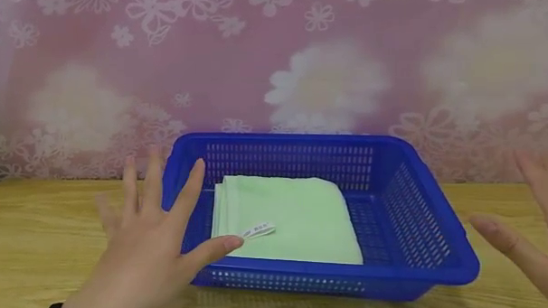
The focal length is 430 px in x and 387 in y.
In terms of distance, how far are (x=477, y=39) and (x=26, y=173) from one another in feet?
2.409

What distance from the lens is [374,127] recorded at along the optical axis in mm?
715

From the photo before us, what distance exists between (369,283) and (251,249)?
5.40 inches

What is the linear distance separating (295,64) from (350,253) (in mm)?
279

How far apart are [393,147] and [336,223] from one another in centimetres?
16.2

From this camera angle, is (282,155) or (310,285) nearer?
(310,285)

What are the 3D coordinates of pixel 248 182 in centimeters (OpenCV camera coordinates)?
(-4.0, 4.8, 68.0)

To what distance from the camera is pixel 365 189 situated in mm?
746

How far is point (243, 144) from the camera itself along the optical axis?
705 millimetres

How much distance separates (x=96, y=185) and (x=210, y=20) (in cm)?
39.0

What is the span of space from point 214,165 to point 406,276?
1.020ft

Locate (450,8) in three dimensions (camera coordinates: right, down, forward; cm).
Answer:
(21.5, -20.2, 58.0)

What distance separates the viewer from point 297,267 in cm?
50.5

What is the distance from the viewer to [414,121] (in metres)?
0.694

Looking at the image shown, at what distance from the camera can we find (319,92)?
0.664m

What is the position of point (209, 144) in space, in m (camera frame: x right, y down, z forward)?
(-0.101, -0.016, 0.695)

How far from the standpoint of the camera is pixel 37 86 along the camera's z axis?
0.607 m

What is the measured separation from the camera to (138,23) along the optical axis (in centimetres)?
53.9

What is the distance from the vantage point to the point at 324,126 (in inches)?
27.95
